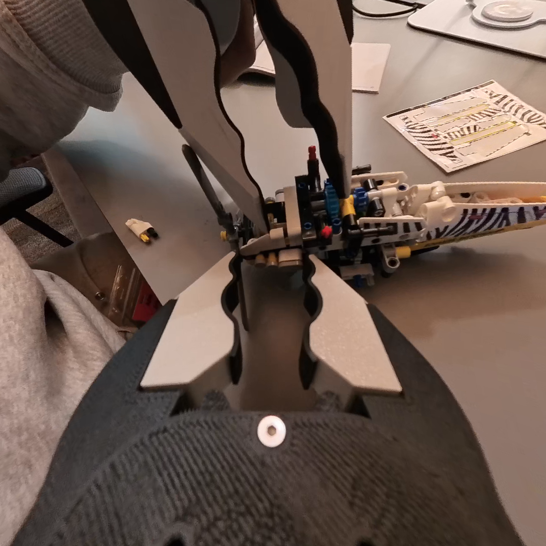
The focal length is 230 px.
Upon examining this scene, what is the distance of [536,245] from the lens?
17.5 cm

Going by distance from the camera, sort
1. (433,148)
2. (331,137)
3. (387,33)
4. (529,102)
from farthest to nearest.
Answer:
(387,33) > (529,102) > (433,148) > (331,137)

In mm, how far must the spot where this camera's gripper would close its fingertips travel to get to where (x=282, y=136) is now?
175

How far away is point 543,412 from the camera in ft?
0.423

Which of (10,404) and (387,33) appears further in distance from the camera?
(387,33)

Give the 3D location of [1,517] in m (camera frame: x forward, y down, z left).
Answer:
(0.115, 0.123, 0.137)

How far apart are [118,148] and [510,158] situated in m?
0.413

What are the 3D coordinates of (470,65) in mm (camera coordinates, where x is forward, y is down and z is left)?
(293, -265, -252)

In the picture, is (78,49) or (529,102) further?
(529,102)

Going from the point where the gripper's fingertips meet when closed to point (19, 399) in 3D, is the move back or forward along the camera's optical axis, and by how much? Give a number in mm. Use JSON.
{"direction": "back", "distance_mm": 18}

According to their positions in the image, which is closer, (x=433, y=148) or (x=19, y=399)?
(x=19, y=399)

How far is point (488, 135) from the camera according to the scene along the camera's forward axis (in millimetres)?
233

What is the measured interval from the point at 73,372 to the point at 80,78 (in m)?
0.233

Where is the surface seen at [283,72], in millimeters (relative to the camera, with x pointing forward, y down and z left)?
(123, -108, -5)

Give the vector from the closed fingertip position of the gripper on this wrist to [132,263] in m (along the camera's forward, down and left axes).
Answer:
(0.142, 0.002, 0.180)

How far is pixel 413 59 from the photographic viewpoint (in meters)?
0.311

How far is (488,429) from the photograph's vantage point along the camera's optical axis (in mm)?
127

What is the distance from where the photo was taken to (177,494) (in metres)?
0.041

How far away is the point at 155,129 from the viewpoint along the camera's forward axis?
28.3 centimetres

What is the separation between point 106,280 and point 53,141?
0.505 feet

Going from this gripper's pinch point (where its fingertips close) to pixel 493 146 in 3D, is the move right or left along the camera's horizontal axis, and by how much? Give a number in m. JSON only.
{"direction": "right", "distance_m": 0.217}

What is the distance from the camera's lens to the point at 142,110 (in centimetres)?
30.6

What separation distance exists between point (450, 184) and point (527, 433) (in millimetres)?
146

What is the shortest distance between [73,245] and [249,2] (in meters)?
0.358

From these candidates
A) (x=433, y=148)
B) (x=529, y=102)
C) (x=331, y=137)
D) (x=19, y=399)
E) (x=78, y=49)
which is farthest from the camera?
(x=529, y=102)

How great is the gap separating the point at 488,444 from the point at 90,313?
310 millimetres

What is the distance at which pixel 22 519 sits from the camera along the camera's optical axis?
0.387 ft
